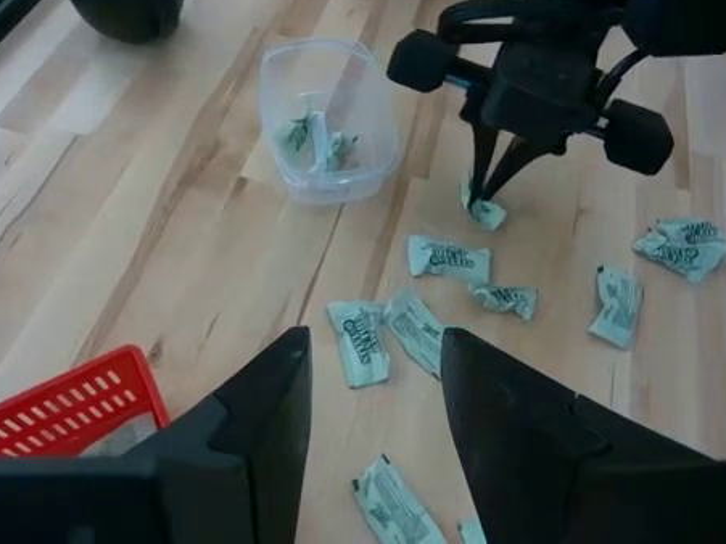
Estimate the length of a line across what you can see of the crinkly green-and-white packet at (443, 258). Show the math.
Physical size ≈ 5.9 cm
Endpoints: (408, 254), (489, 264)
Size in the image = √((489 - 408)² + (264 - 254)²) = 82 px
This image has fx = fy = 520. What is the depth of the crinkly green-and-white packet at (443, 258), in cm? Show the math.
Distance = focal length · physical size / size in the image = 520 · 5.9 / 82 = 37.4 cm
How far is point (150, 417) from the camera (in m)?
0.319
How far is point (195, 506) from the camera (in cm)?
4.1
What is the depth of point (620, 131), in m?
0.321
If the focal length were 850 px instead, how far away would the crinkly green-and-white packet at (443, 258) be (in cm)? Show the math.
Distance = focal length · physical size / size in the image = 850 · 5.9 / 82 = 61.2 cm
